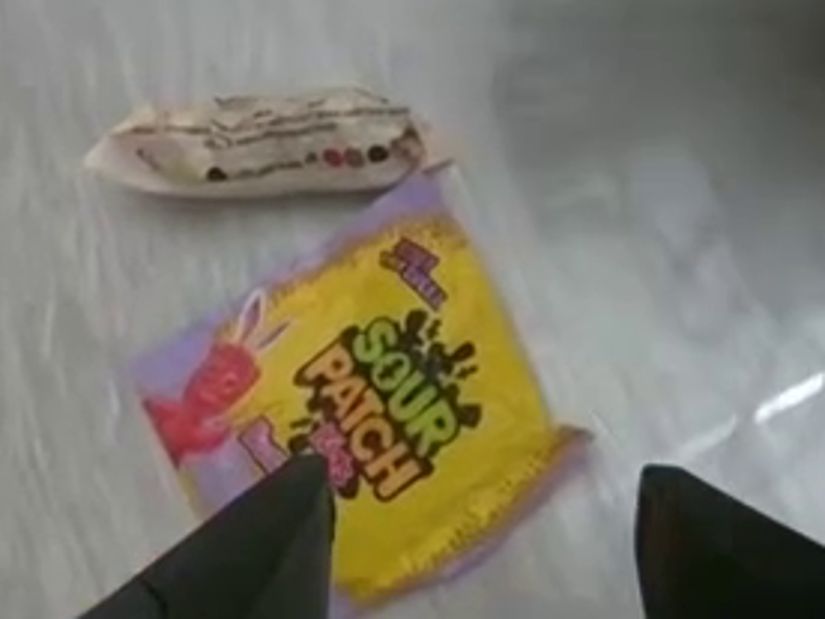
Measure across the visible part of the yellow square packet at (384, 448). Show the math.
True size ≈ 7.4 cm
Endpoints: (275, 282), (462, 567)
Apparent size = sqrt((462 - 275)^2 + (567 - 282)^2) = 341 px
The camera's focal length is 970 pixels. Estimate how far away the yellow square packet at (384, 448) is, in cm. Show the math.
Depth = focal length * true size / apparent size = 970 * 7.4 / 341 = 21.0 cm
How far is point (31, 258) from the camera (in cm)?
24.2
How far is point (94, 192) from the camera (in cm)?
24.2
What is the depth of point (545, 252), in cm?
20.8
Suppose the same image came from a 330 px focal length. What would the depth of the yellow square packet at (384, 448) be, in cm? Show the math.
Depth = focal length * true size / apparent size = 330 * 7.4 / 341 = 7.2 cm
